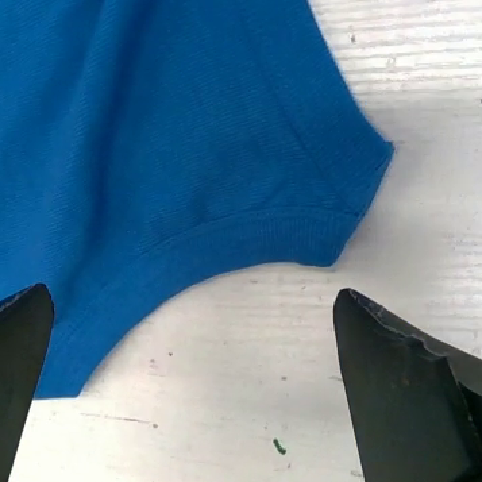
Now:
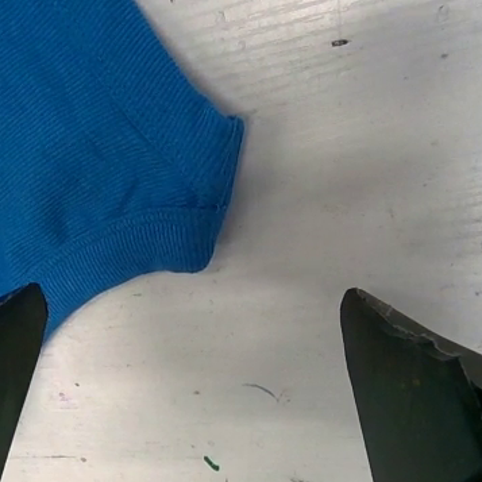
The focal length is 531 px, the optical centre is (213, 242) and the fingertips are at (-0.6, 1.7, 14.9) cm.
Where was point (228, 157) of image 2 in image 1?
[380, 174]
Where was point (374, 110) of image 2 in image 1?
out of view
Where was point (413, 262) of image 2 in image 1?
out of view
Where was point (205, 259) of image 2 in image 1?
[334, 257]
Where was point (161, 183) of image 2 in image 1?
[309, 187]
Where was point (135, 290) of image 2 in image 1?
[253, 277]
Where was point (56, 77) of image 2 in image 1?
[236, 82]
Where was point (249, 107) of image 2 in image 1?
[398, 138]
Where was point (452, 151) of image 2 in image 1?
out of view
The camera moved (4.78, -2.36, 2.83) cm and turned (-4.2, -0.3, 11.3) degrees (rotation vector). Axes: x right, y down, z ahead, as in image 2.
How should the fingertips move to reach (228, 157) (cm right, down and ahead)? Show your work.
Same point in image 1: (380, 174)
Lens distortion: small
Corrected for the turn = (380, 174) rotated by (4.2, 0.3, -11.3) degrees = (365, 102)
Parallax in x = 365 − 228 = 137 px
Pixels from centre = 365 − 213 = 152 px
Depth = (focal length × move right − pixels from centre × move ahead) / parallax = (531 × 4.78 − 152 × 2.83) / 137 = (2538.18 − 430.16) / 137 = 2108.02 / 137 = 15.4 cm
Right of the camera = (x − centre x) × depth / focal length = (228 − 213) × 15.4 / 531 = 0.4 cm
Down from the camera = (y − centre y) × depth / focal length = (157 − 242) × 15.4 / 531 = -2.5 cm
From the fingertips = (right, down, depth) − fingertips = (0.4, -2.5, 15.4) − (-0.6, 1.7, 14.9) = (1.0, -4.2, 0.5) cm
Would the fingertips close on that exact spot? no
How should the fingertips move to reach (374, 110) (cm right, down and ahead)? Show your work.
Same point in image 1: out of view, so can't triangulate
Estimated depth ≈ 15.1 cm
Right of the camera = (x − centre x) × depth / focal length = (374 − 213) × 15.1 / 531 = 4.6 cm
Down from the camera = (y − centre y) × depth / focal length = (110 − 242) × 15.1 / 531 = -3.8 cm
From the fingertips = (right, down, depth) − fingertips = (4.6, -3.8, 15.1) − (-0.6, 1.7, 14.9) = (5.2, -5.5, 0.2) cm
Would the fingertips close on that exact spot? no
